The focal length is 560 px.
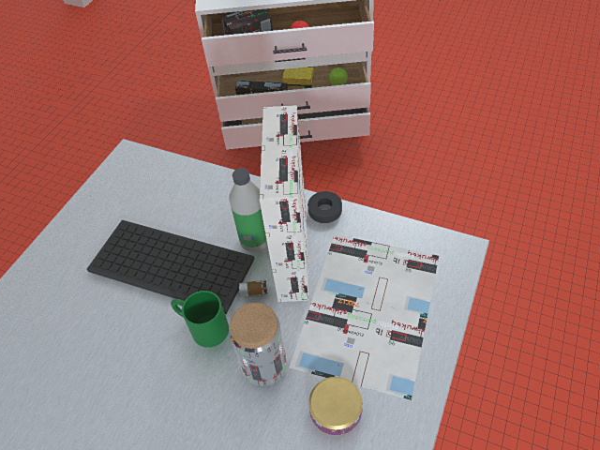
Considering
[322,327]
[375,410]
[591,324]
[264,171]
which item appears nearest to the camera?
[264,171]

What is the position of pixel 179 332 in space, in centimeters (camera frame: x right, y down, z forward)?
(-21.7, 19.4, 100.9)

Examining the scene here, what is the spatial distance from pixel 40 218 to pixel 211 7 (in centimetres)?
106.5

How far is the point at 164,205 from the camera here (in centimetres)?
120.1

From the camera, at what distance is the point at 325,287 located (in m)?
1.05

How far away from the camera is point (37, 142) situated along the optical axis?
2503 mm

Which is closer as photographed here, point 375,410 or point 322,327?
point 375,410

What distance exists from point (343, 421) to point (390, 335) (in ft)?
0.62

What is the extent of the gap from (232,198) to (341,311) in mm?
285

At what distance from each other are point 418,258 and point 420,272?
33 millimetres

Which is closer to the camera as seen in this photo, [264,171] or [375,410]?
[264,171]

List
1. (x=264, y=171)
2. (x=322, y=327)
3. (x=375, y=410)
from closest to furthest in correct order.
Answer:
(x=264, y=171) → (x=375, y=410) → (x=322, y=327)

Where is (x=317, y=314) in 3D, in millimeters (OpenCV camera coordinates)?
(32, 163, 1013)

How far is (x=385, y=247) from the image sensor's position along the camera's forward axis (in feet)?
3.60

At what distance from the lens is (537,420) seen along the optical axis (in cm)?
161.1

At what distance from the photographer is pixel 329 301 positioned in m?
1.03

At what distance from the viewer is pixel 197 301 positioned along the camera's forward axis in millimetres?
979

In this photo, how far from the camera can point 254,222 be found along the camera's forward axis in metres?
1.04

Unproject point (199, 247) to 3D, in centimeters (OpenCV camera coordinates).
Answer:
(-19.9, 4.4, 110.5)

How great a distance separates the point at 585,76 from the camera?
2.56 metres

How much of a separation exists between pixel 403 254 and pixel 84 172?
5.637 ft

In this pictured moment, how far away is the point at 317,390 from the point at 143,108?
204.4 cm
